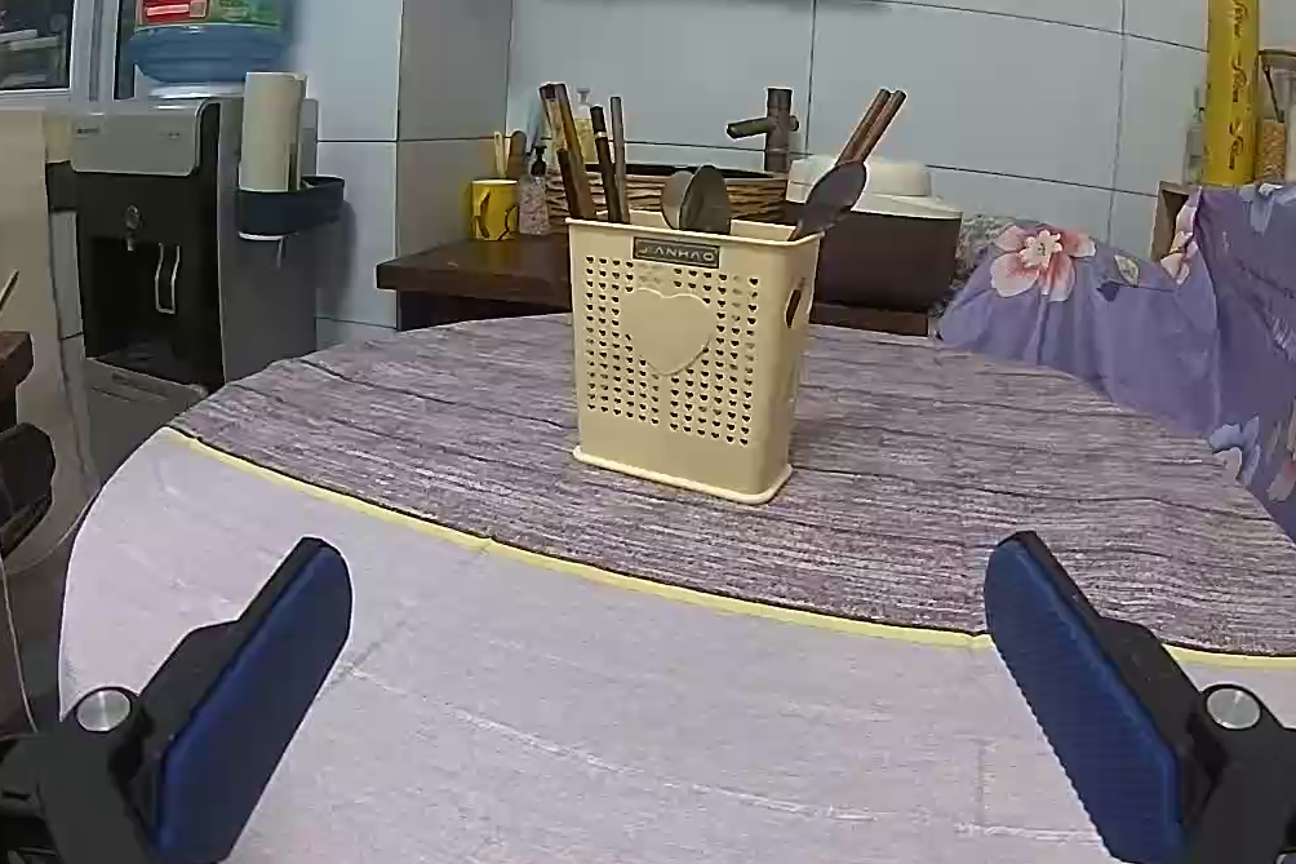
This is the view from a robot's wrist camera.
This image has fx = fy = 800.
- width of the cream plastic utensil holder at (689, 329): 14 cm
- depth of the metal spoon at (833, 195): 44 cm
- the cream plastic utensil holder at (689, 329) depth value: 45 cm
